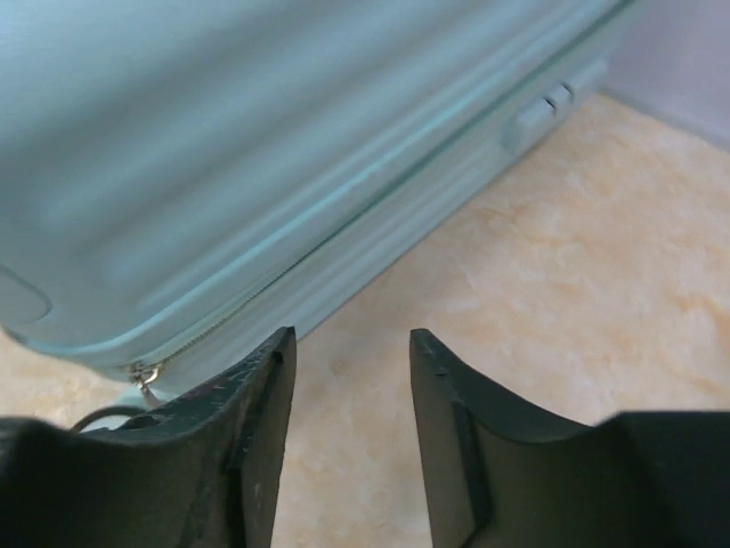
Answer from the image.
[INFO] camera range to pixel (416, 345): 13.6 cm
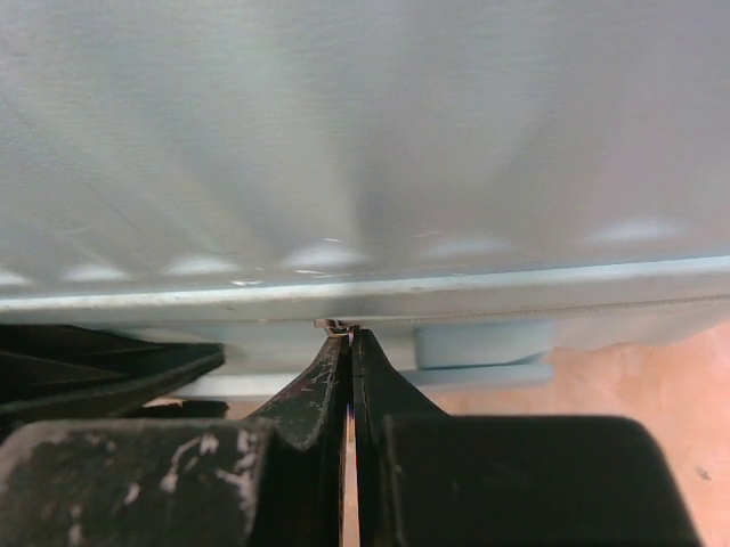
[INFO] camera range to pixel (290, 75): 6.3 cm
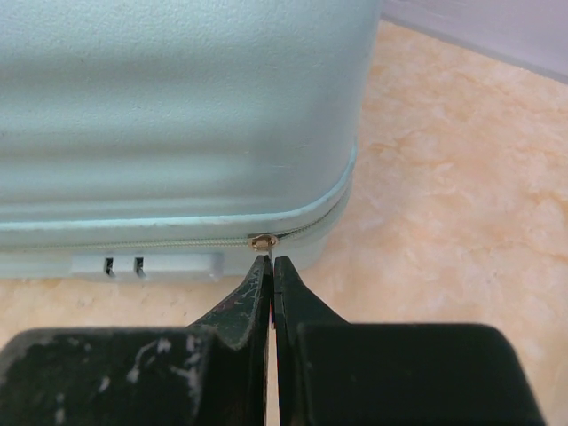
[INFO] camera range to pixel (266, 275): 11.9 cm
